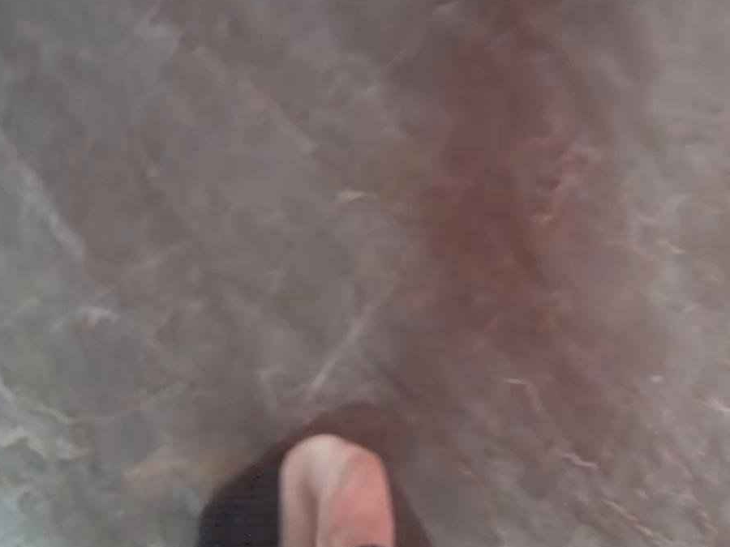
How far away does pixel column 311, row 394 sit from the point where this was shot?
It's 11.1 centimeters away.
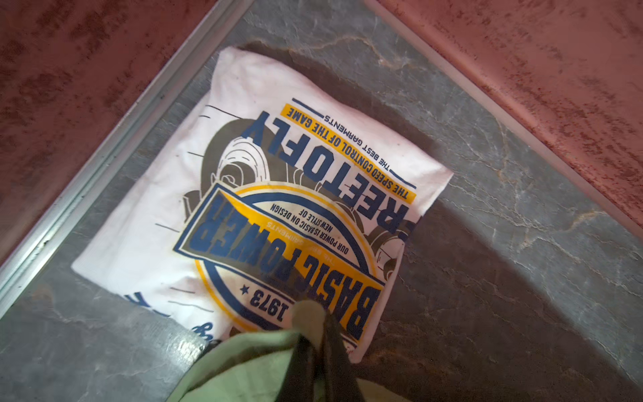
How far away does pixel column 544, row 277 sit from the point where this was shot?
It's 25.1 centimeters away.
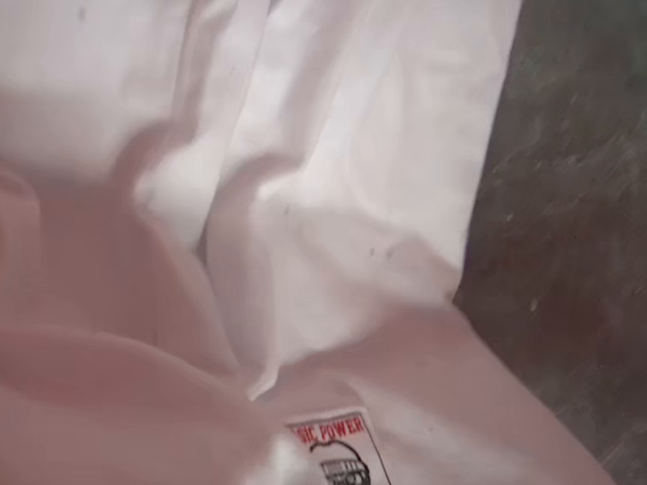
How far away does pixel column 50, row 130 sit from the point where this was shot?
It's 14.3 centimeters away.
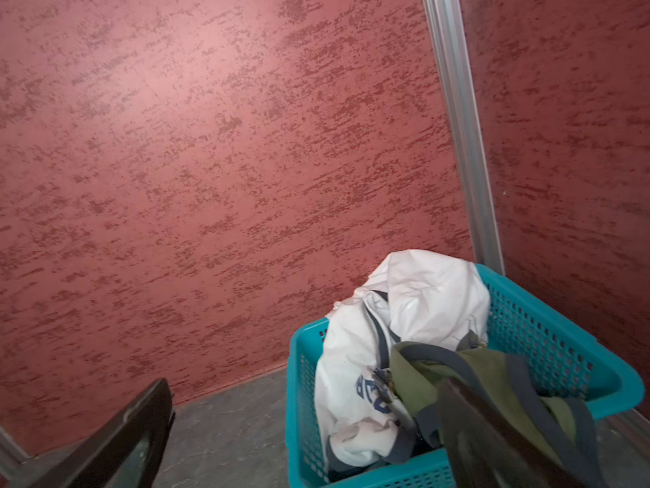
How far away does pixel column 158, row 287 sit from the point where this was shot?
It's 52.2 centimeters away.
